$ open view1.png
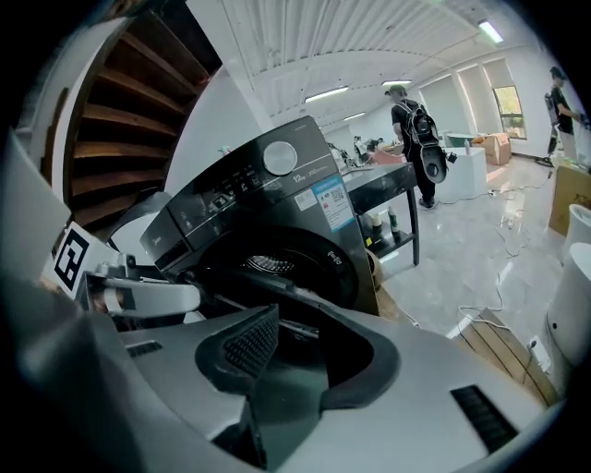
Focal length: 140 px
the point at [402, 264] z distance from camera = 43 in
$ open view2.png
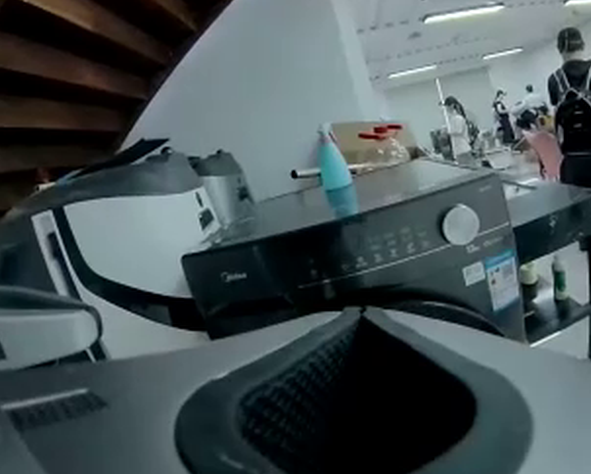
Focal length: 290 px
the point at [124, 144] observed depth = 75 in
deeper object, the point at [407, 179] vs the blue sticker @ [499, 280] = the point at [407, 179]
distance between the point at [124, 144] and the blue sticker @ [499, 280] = 87 in
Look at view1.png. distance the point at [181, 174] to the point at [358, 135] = 235 in
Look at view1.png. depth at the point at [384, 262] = 49 in
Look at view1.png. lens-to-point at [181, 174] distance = 52 in
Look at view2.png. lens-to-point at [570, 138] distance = 51 in
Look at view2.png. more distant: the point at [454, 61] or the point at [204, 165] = the point at [454, 61]
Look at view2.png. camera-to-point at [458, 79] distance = 179 in
